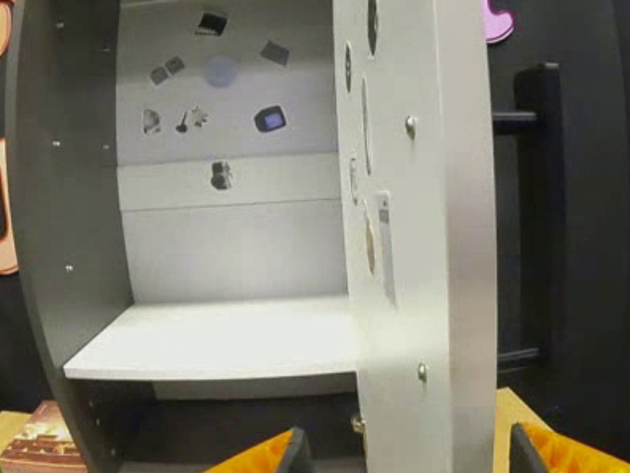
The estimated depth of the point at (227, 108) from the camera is 72 cm.
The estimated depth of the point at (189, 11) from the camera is 68 cm.
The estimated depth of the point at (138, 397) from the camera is 72 cm.
